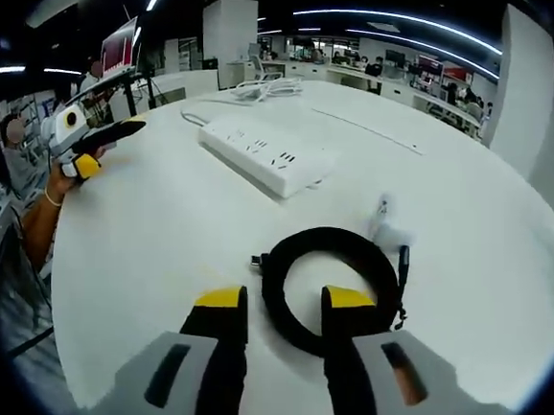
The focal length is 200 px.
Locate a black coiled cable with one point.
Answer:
(329,274)

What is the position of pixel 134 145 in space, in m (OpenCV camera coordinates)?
(-0.297, -0.125, 0.329)

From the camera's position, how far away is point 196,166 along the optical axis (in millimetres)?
264

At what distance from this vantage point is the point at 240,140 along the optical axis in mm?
261

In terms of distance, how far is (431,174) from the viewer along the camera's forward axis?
26.4 cm

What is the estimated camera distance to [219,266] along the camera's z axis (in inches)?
6.09

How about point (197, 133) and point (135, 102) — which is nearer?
point (197, 133)

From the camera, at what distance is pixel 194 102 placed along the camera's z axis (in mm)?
560

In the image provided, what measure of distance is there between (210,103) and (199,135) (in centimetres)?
29.4

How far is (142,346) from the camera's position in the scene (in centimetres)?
9.4

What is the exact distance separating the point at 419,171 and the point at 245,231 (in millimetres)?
286

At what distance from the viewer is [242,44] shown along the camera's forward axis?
3437mm

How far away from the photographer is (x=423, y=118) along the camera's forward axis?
0.571 m

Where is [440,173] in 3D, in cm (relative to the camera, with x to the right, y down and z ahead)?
(29.0, -5.7, 27.0)

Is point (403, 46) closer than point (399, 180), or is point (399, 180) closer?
point (399, 180)

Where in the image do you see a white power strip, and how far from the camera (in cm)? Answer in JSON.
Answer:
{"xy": [262, 154], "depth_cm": 22.9}

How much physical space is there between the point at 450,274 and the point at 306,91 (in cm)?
73.6

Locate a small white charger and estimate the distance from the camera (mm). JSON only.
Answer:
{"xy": [386, 230], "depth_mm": 133}

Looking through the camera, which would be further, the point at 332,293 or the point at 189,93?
the point at 189,93

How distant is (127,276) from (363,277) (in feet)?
0.655
